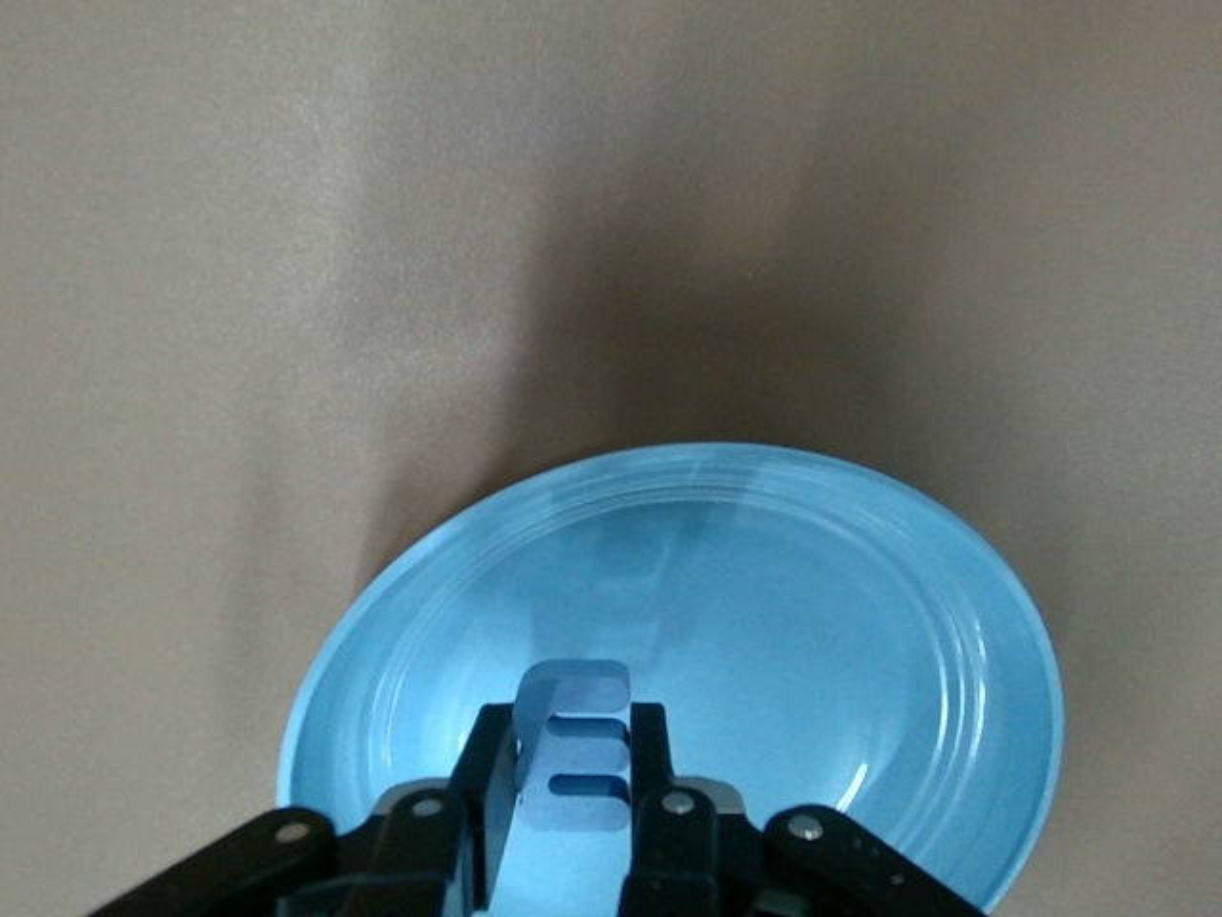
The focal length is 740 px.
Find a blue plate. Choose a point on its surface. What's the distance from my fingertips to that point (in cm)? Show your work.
Where the fingertips would meet: at (570, 747), depth ≈ 16.4 cm
Blue plate: at (837, 648), depth ≈ 19.6 cm
Ahead = object depth - fingertip depth = 19.6 - 16.4 = 3.2 cm
Right of the fingertips ≈ 6.9 cm
Down from the fingertips ≈ -1.4 cm
Total distance = √(ahead² + right² + down²) = √(3.2² + 6.9² + (-1.4)²) = 7.7 cm
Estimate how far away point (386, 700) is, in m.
0.19
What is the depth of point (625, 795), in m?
0.15
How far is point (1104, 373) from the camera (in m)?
0.18
